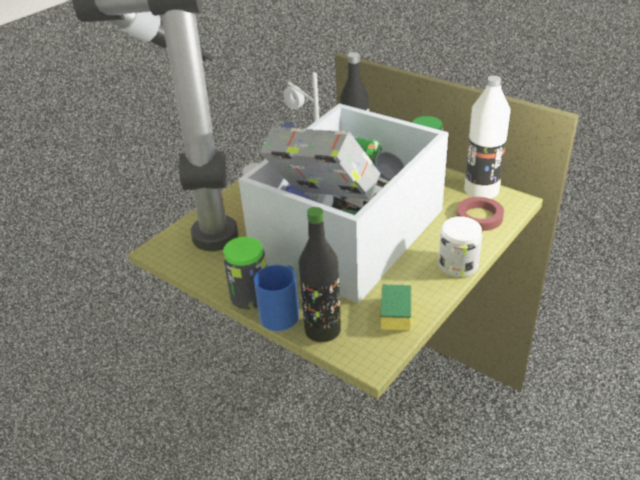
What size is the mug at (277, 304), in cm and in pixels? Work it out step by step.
True size ≈ 13.6 cm
Edge pixels: (273, 265), (280, 330)
Size in pixels = √((280 - 273)² + (330 - 265)²) = 65 px
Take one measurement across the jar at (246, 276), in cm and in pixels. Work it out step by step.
True size ≈ 15.5 cm
Edge pixels: (240, 237), (252, 308)
Size in pixels = √((252 - 240)² + (308 - 237)²) = 72 px
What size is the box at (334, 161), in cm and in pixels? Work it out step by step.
True size ≈ 24.4 cm
Edge pixels: (261, 153), (375, 167)
Size in pixels = √((375 - 261)² + (167 - 153)²) = 115 px
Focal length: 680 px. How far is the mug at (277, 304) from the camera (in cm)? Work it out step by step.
Distance from the camera = focal length · true size / size in pixels = 680 · 13.6 / 65 = 142.3 cm
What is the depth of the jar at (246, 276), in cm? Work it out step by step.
Distance from the camera = focal length · true size / size in pixels = 680 · 15.5 / 72 = 146.4 cm
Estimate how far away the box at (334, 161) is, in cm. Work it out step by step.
Distance from the camera = focal length · true size / size in pixels = 680 · 24.4 / 115 = 144.3 cm
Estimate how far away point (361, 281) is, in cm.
145.1
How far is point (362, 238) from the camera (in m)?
1.386
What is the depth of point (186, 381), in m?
2.442
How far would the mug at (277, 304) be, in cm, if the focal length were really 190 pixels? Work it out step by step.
Distance from the camera = focal length · true size / size in pixels = 190 · 13.6 / 65 = 39.8 cm
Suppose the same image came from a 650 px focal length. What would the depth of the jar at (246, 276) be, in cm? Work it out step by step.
Distance from the camera = focal length · true size / size in pixels = 650 · 15.5 / 72 = 139.9 cm
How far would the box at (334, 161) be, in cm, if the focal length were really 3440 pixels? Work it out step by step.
Distance from the camera = focal length · true size / size in pixels = 3440 · 24.4 / 115 = 729.9 cm
